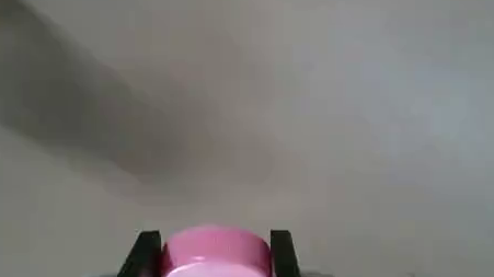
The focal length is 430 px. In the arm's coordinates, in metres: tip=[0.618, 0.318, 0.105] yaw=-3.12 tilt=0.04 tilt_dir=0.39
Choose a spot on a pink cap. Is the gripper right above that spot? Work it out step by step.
Pink cap: at (217, 265)
Where the gripper would land: (218, 247)
Error right in the picture ≈ 0.001 m
Error up in the picture ≈ 0.003 m
Picture right, in the arm's axes = (cos(yaw), sin(yaw)) = (cos(-3.12), sin(-3.12)) = (-1.000, -0.022)
Picture up, in the arm's axes = (-sin(yaw), cos(yaw)) = (0.022, -1.000)
Move = error right * picture right + error up * picture up = 0.001 * (-1.000, -0.022) + 0.003 * (0.022, -1.000) = (-0.001, -0.003) m
Goal = tip + move = (0.618, 0.318) + (-0.001, -0.003) = (0.617, 0.315) m
Distance to move = sqrt((-0.001)^2 + (-0.003)^2) = 0.003 m
Lined up (within 0.02 m)? 0.003 < 0.02, so yes
